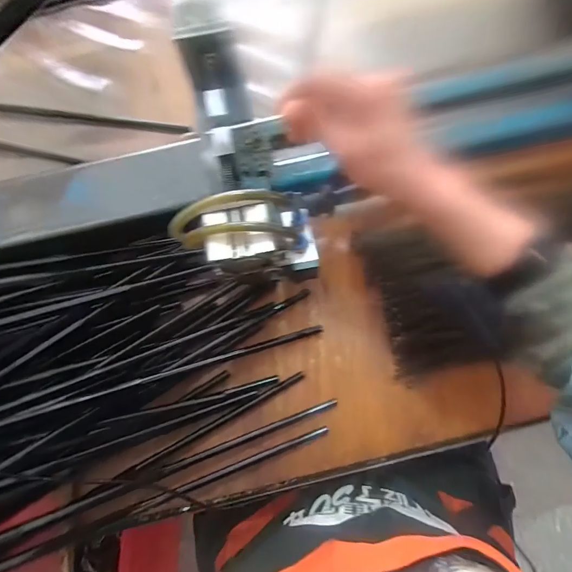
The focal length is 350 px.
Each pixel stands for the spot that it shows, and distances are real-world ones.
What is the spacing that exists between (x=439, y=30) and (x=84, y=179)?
0.72m

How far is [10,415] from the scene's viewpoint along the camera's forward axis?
0.35m

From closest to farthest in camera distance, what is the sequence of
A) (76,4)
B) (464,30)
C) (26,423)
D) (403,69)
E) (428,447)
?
1. (26,423)
2. (428,447)
3. (76,4)
4. (464,30)
5. (403,69)

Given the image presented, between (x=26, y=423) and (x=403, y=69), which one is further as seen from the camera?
(x=403, y=69)

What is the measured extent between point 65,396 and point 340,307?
30.5 centimetres

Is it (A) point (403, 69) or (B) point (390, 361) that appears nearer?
(B) point (390, 361)

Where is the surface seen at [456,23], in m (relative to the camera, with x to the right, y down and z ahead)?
(0.330, -0.506, 0.665)

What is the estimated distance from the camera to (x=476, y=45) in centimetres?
66.3

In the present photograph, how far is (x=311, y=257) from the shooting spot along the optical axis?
0.30m

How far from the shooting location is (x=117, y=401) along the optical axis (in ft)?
1.23

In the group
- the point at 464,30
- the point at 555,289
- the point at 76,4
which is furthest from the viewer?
the point at 464,30

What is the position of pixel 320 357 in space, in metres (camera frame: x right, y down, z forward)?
(0.041, 0.082, 0.403)

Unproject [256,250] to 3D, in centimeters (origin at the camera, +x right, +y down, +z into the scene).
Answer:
(-2.2, -2.7, 27.1)

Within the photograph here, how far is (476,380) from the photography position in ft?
1.25

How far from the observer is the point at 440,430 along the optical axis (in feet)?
1.25

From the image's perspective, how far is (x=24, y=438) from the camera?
34.2 cm

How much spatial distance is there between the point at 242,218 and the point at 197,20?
208mm

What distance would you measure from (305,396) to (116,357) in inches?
8.39

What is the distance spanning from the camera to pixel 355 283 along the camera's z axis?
1.372 feet

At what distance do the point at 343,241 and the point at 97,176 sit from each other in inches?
11.29

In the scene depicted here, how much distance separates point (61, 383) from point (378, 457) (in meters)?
0.34

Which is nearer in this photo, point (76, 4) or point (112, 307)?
point (112, 307)

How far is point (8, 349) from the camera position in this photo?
373mm
